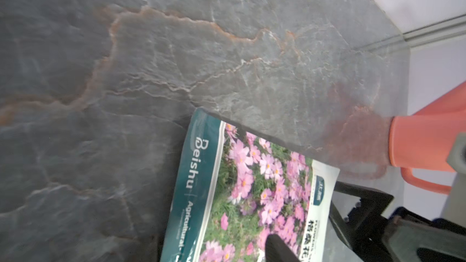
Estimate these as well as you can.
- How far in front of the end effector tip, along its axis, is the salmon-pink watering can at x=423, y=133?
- About 22.2 centimetres.
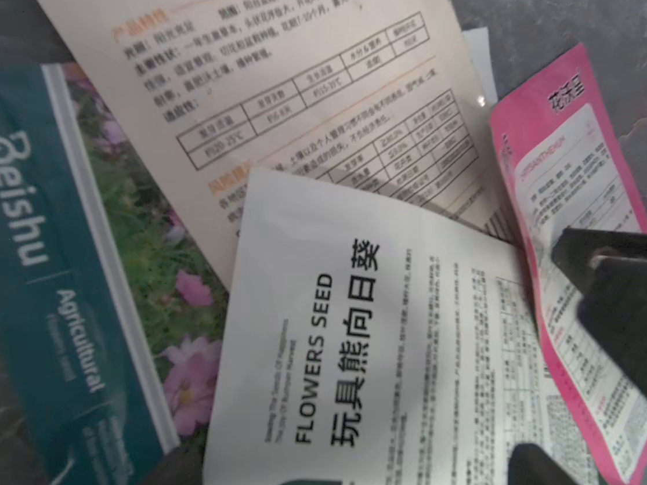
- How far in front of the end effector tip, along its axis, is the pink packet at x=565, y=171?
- About 10.8 centimetres.
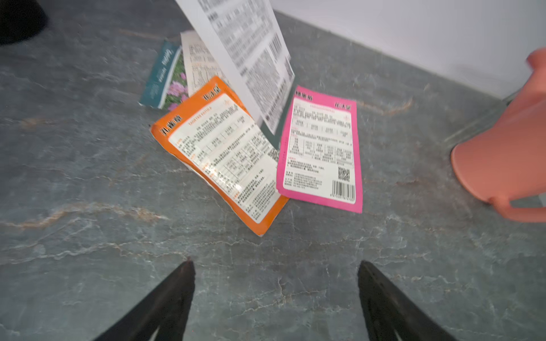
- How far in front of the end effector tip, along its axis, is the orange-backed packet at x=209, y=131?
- About 16.3 centimetres.
